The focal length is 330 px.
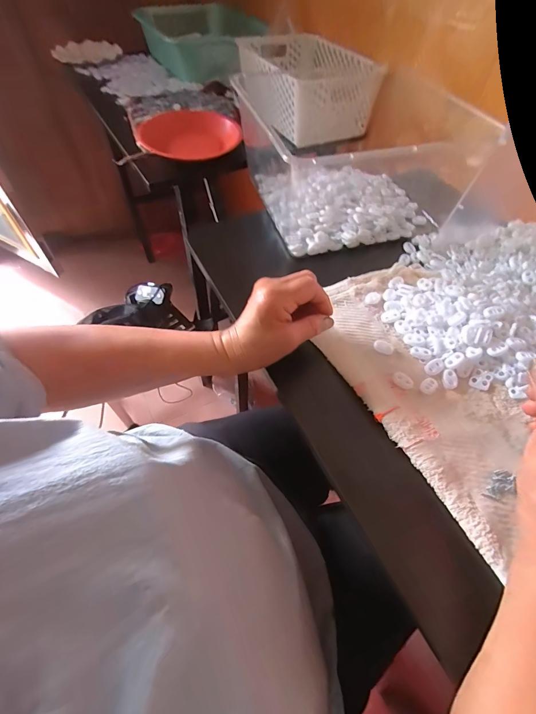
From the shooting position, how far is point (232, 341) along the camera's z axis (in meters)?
0.327

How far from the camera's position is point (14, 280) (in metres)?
1.611

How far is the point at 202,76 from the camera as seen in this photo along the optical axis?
927mm

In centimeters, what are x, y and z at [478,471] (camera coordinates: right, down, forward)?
(19.1, 10.4, 29.6)

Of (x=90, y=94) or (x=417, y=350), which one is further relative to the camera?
(x=90, y=94)

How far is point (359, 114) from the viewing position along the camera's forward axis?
2.158 feet

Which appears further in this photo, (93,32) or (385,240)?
(93,32)

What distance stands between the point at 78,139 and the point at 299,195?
107.0 centimetres

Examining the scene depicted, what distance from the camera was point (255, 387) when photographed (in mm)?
1145

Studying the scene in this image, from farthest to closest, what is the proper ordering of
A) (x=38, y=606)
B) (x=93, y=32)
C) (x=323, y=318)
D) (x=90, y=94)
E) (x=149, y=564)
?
1. (x=90, y=94)
2. (x=93, y=32)
3. (x=323, y=318)
4. (x=149, y=564)
5. (x=38, y=606)

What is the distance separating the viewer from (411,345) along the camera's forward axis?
37.3 centimetres

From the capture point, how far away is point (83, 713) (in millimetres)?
125

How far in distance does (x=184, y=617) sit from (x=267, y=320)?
22.1 centimetres

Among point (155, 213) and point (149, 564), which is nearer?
point (149, 564)

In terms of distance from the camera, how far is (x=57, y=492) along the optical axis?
0.167 meters

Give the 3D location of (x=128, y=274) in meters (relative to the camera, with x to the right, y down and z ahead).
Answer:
(-0.727, -0.428, 1.704)

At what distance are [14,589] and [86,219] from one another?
1.727m

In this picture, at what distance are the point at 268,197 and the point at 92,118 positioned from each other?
34.58 inches

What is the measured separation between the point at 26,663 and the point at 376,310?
403mm

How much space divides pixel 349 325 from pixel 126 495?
0.298 m

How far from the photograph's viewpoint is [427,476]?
0.962 feet

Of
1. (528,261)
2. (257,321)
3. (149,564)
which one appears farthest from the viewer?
(528,261)

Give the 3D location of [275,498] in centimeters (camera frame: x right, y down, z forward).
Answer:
(0.9, 15.9, 36.6)
